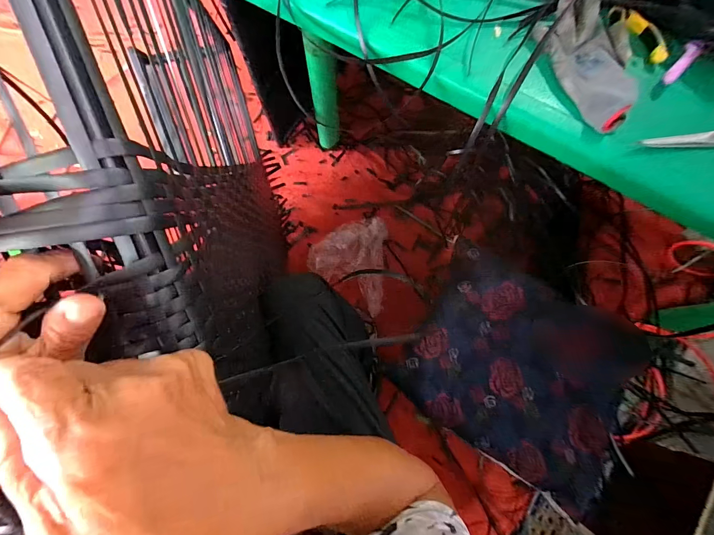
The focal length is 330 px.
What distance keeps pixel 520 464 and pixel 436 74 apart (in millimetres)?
606

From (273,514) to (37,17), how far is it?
0.27 meters

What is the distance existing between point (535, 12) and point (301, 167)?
64.3 cm

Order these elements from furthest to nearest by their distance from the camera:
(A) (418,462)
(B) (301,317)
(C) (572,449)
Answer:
(C) (572,449)
(B) (301,317)
(A) (418,462)

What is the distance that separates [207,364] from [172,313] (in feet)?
0.20

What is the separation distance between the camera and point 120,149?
180mm

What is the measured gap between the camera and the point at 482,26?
1.503ft

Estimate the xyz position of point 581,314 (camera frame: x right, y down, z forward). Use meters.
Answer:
(0.577, 0.120, 0.846)

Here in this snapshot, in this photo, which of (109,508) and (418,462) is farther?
(418,462)

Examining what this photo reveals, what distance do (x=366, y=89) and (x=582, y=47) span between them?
24.86 inches

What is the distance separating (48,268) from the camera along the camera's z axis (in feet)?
0.57

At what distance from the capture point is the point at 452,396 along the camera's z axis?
54.1 cm

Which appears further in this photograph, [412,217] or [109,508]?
[412,217]

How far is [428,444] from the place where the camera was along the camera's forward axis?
778 millimetres

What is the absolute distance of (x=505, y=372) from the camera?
0.55 metres

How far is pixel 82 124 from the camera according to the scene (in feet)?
0.55

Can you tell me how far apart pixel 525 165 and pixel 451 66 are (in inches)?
20.80

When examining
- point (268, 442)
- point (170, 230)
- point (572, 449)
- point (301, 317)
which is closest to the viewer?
point (268, 442)

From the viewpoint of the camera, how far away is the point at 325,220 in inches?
36.25

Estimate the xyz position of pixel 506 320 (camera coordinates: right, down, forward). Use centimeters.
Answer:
(26.5, 9.5, 58.6)

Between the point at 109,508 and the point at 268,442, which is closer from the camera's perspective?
the point at 109,508

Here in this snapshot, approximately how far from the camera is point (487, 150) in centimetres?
95.7

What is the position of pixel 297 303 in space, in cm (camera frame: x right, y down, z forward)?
(-7.9, 4.9, 44.3)
